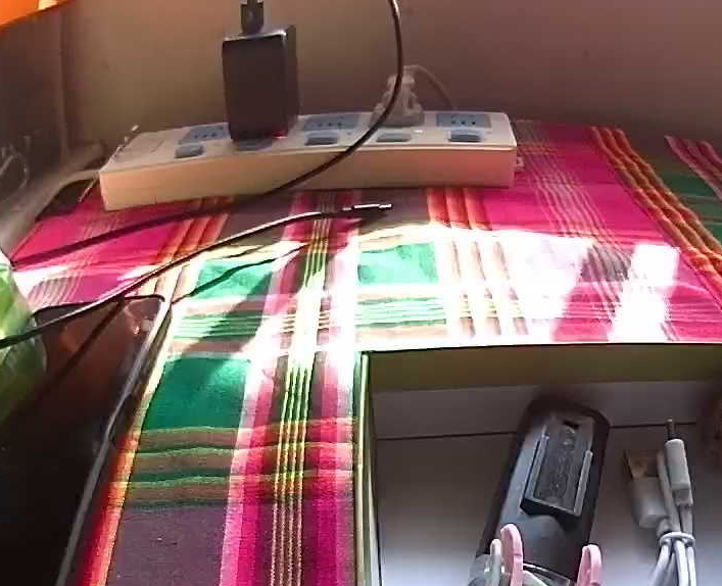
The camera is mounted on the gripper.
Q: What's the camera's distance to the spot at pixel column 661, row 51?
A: 457 millimetres.
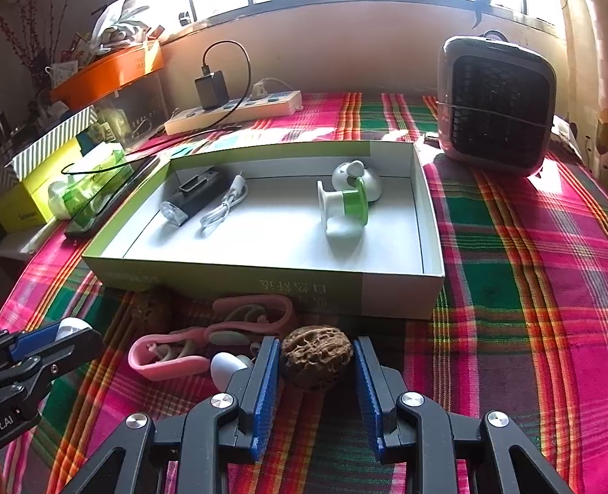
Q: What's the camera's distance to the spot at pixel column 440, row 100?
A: 228 millimetres.
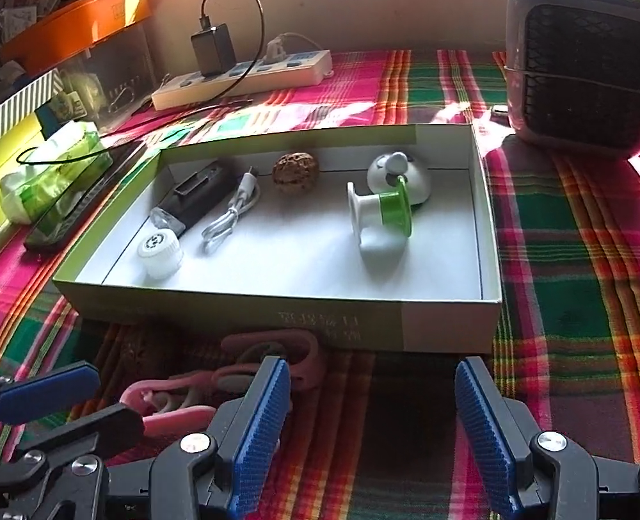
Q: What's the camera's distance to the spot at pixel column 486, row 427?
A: 81 millimetres.
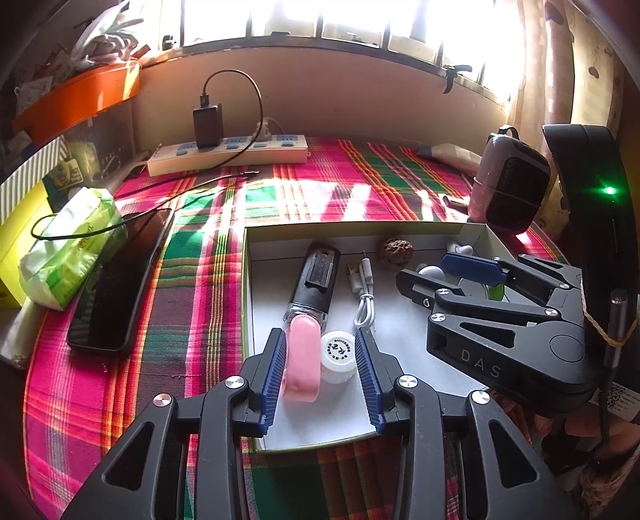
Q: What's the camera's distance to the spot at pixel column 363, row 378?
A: 97 millimetres.
